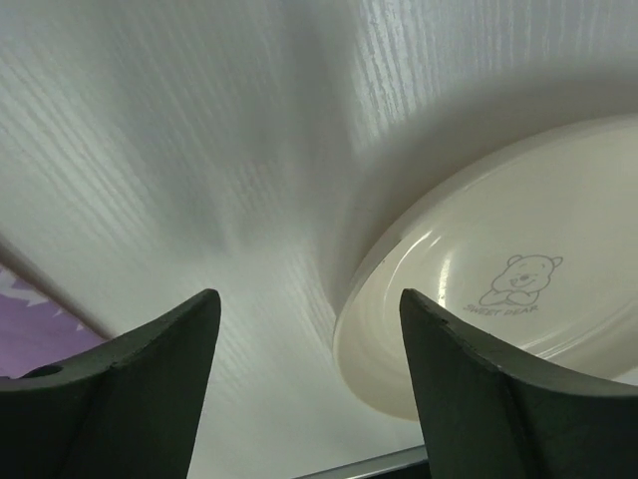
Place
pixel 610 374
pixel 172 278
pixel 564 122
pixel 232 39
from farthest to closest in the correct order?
pixel 610 374 → pixel 172 278 → pixel 564 122 → pixel 232 39

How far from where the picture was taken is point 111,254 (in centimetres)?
15.4

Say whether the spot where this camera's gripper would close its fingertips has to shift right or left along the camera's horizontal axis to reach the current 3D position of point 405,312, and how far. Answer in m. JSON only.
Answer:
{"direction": "right", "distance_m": 0.036}

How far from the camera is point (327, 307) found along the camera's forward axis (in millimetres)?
194

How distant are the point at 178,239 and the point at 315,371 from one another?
0.121 m

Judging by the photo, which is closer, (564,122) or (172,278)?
(564,122)

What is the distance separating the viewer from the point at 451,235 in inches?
6.58

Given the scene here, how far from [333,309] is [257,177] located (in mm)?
84

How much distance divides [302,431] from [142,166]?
8.85 inches

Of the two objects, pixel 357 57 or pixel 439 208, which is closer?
pixel 357 57

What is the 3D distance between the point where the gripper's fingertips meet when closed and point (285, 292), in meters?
0.036

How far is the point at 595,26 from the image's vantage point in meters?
0.123

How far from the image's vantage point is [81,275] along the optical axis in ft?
0.520

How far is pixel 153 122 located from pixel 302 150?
4.9 centimetres

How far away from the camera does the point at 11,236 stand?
0.142 metres

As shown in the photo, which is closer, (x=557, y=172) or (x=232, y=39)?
(x=232, y=39)

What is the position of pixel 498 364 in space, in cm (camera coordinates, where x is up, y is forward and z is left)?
(-2.5, 7.9, -3.7)

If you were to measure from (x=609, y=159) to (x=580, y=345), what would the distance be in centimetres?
13.3

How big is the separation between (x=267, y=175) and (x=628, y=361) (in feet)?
0.797

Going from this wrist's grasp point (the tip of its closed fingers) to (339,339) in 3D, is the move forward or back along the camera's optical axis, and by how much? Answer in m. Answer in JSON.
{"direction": "forward", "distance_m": 0.038}

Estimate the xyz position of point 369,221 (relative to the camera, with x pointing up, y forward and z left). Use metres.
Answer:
(0.009, 0.162, -0.021)

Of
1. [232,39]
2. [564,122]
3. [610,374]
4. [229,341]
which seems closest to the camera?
[232,39]

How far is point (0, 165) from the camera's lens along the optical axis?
12.4 centimetres

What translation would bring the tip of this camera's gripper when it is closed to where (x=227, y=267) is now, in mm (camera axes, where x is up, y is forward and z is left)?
(9, 18, 35)

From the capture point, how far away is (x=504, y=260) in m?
0.182

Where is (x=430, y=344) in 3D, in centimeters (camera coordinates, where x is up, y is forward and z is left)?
(-3.0, 11.4, -3.2)

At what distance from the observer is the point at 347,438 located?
0.298 metres
